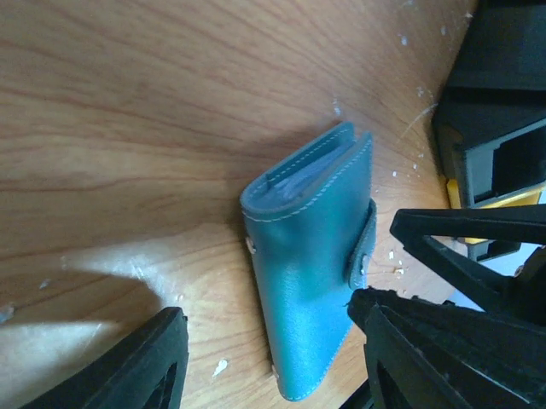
Input: Is the wallet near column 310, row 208 at a distance of less than 2cm from the tips of the gripper fingers?
Output: Nope
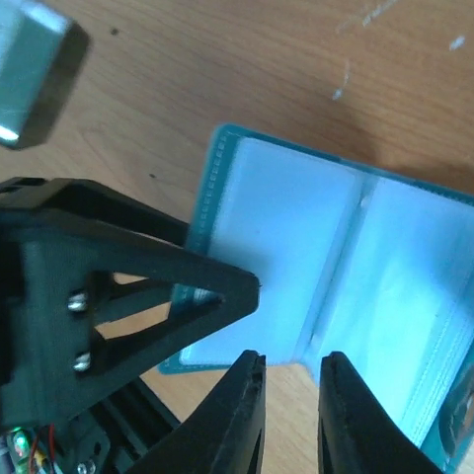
Input: Is the teal-blue soft book-fold card holder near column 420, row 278 at a distance of less than 4cm from the tips of the gripper fingers?
Output: Nope
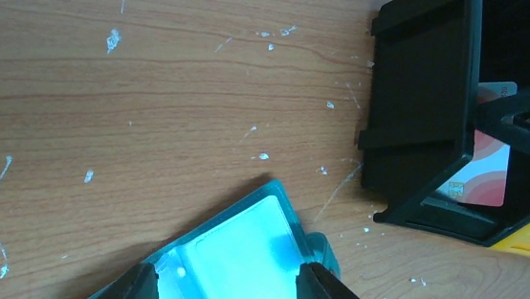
Input: Is the card at a distance of less than 20cm from the tips of the gripper fingers?
Output: Nope
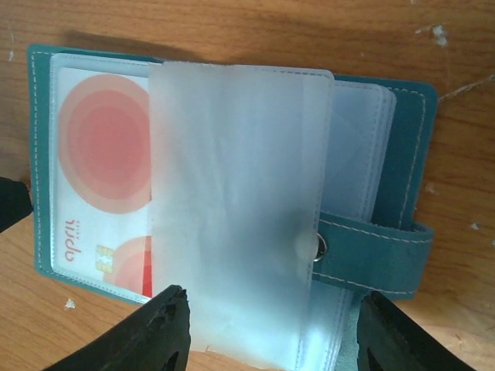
Input: Is the teal-blue soft book-fold card holder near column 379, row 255 at a distance of less than 5cm from the tips of the gripper fingers?
Output: Yep
